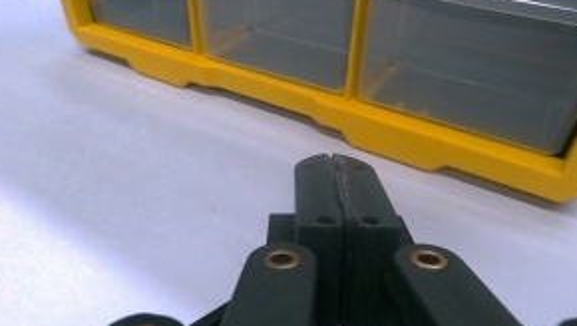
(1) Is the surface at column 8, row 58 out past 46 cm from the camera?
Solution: nope
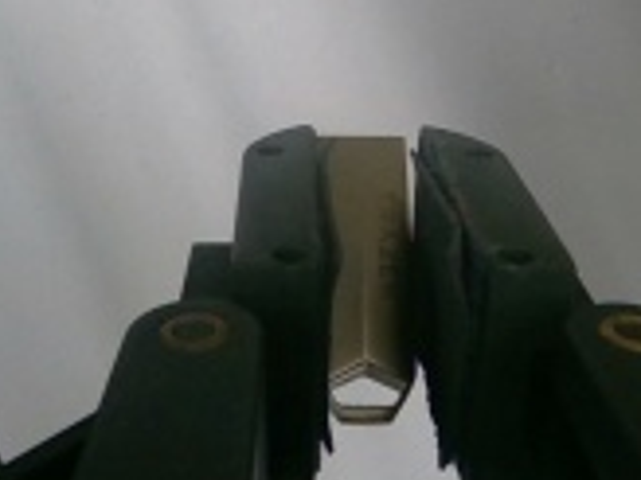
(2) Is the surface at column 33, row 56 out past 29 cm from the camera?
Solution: nope
